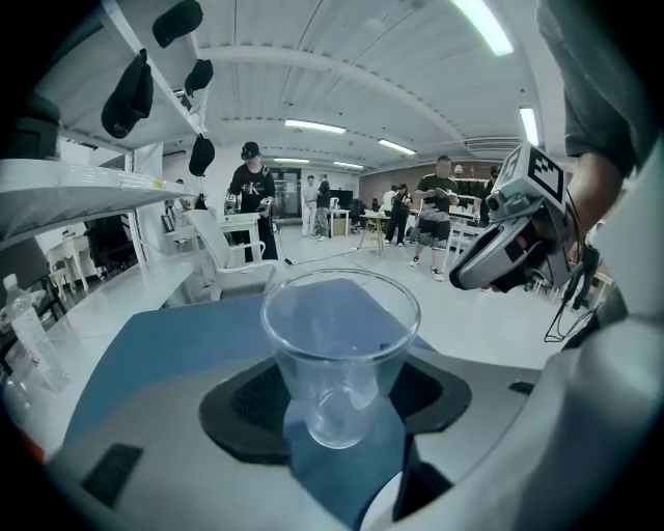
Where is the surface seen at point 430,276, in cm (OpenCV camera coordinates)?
(146.4, 12.5, 218.9)

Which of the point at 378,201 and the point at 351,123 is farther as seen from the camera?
the point at 378,201

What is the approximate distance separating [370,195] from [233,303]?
5.728 m

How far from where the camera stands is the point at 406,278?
210.4cm

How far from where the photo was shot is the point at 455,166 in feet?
9.903

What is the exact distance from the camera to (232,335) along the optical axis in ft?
0.790

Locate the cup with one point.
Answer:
(337, 353)

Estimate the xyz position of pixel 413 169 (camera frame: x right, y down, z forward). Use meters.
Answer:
(2.433, -3.076, 4.073)

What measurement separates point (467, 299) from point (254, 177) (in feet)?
9.433

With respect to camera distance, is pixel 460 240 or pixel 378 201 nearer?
pixel 460 240

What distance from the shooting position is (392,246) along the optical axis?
3.547 meters

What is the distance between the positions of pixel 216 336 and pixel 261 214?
149.0 centimetres

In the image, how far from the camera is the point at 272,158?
4243mm

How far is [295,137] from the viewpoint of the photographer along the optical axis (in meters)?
3.291

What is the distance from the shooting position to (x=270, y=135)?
3.015 m

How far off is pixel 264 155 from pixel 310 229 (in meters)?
3.096

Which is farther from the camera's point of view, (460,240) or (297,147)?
(297,147)

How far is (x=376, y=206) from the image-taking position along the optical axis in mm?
4815
